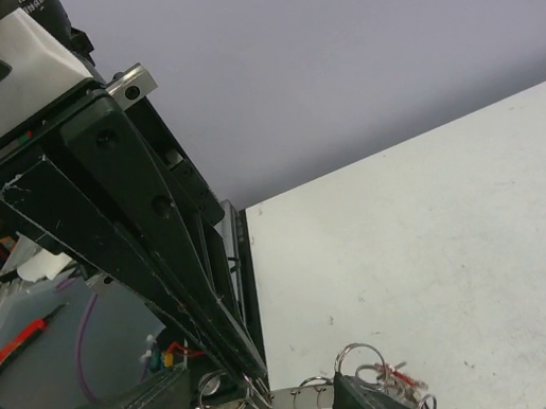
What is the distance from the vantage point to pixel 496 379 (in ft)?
1.332

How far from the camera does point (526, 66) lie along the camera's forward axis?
2.345 feet

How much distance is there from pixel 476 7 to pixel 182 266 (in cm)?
68.7

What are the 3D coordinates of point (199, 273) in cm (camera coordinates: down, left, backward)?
(2.6, 2.8, -16.0)

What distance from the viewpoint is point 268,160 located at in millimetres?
758

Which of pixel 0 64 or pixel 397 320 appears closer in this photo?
pixel 0 64

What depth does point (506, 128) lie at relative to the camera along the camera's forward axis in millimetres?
656

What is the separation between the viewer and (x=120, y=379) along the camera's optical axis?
0.596 m

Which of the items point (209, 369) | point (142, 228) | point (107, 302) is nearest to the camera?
point (142, 228)

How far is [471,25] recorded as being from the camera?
2.167 feet

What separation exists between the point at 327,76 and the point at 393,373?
453 mm

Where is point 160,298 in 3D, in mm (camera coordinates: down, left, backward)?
(35, 42, -157)

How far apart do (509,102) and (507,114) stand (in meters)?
0.036

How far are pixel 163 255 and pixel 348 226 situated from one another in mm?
515

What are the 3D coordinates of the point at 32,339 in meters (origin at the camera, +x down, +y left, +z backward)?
(0.246, 0.438, -0.750)

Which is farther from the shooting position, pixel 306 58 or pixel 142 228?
pixel 306 58

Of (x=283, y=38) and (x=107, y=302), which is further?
(x=107, y=302)

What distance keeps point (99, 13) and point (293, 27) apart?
0.284m

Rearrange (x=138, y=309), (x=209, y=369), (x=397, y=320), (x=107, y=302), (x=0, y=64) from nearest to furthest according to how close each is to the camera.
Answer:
(x=0, y=64) < (x=397, y=320) < (x=209, y=369) < (x=138, y=309) < (x=107, y=302)

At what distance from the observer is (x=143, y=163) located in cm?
14.9

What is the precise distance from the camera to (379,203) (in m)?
0.654

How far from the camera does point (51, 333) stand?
746 mm

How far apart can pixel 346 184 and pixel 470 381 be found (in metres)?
0.375
